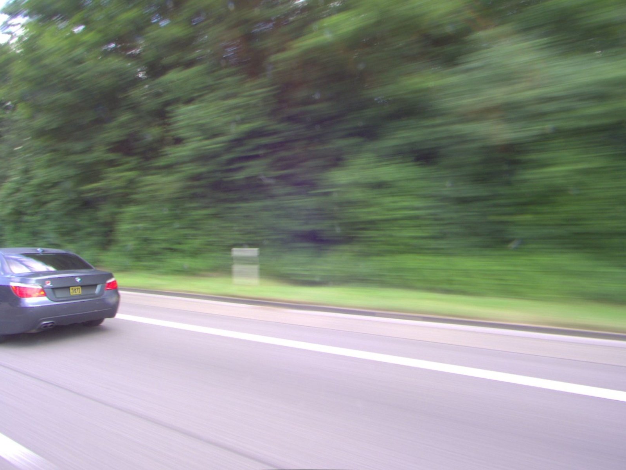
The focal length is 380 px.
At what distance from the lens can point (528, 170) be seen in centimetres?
971

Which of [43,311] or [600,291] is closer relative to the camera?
[43,311]

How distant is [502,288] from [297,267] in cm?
592

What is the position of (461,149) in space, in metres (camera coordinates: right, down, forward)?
(3.92, -2.17, 10.26)

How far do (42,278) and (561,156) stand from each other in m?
10.9

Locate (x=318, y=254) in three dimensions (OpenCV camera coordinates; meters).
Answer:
(0.17, 0.66, 13.33)

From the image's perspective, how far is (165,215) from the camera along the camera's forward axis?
642 inches

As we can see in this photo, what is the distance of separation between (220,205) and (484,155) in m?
9.62

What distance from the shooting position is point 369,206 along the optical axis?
11.7 m

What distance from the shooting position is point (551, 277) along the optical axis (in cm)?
897

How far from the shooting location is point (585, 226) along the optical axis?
923cm

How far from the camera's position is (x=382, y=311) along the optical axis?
837cm

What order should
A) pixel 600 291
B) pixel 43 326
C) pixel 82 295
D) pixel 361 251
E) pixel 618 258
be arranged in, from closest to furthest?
1. pixel 43 326
2. pixel 82 295
3. pixel 600 291
4. pixel 618 258
5. pixel 361 251

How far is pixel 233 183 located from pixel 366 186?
210 inches

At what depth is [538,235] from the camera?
953 centimetres

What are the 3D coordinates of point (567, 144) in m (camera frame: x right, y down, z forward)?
(6.09, -2.08, 9.39)

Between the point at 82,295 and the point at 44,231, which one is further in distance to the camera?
the point at 44,231

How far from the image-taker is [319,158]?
49.2ft

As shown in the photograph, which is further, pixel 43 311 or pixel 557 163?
pixel 557 163

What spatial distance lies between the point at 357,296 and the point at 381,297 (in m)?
0.66

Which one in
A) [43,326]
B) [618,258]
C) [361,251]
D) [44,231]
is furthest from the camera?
[44,231]

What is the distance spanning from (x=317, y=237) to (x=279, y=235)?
4.43 feet

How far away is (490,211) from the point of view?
991 centimetres
